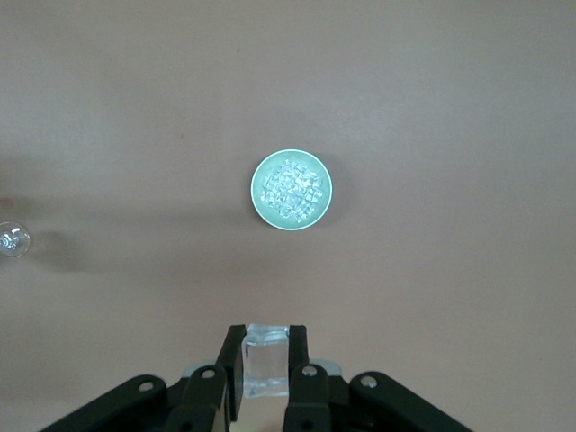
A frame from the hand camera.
Query: Say the depth of the bowl at 259,205.
Result: 59.8 centimetres.
Query: Say the depth of pixel 458,70.
Result: 58.9 centimetres.
Query: Say the depth of pixel 374,373.
Result: 11.0 centimetres.
Query: Say the depth of pixel 64,171.
Result: 63.5 centimetres.
Query: Say the depth of pixel 260,175.
Result: 59.1 centimetres.
Query: Say the depth of pixel 130,91.
Result: 60.8 centimetres.
Query: I'm checking: pixel 317,255 further than 30 centimetres from the camera?
Result: Yes.
Query: How far into the scene is pixel 137,265, counting from the camera?
Result: 66.1 centimetres.
